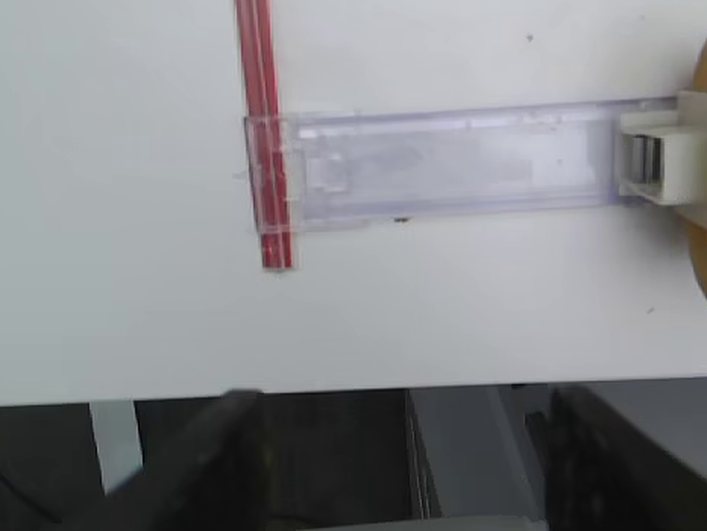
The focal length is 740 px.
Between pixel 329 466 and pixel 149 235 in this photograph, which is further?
pixel 329 466

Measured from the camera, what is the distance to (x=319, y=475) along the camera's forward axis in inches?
41.31

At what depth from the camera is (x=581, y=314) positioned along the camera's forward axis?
0.850 ft

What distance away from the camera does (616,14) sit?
0.762ft

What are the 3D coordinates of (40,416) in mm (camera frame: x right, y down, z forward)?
(-422, 204, 1043)

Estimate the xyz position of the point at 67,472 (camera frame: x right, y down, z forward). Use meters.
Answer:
(-0.392, 0.285, 1.060)

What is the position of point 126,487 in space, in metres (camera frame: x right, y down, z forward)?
(-0.026, 0.025, 0.087)

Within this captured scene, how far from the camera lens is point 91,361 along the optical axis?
0.898 feet

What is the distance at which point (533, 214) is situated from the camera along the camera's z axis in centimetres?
25.0

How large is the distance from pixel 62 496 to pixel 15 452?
8.8 centimetres

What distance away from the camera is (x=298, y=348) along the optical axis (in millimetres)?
268

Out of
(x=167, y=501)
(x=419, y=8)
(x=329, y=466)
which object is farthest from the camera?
(x=329, y=466)

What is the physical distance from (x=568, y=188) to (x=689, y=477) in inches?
6.81

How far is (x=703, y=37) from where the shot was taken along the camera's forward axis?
0.764 ft

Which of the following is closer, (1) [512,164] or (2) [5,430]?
(1) [512,164]

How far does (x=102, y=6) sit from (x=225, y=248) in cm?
8.4

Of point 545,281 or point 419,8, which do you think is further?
point 545,281

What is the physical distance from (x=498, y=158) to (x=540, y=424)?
450 millimetres

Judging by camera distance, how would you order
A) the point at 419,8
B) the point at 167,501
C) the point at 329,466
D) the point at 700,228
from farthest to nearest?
the point at 329,466 → the point at 419,8 → the point at 700,228 → the point at 167,501

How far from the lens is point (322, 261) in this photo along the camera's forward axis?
0.849ft

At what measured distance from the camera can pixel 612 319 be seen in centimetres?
25.9

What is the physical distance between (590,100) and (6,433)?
3.348ft

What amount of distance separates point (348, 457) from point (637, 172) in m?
0.870
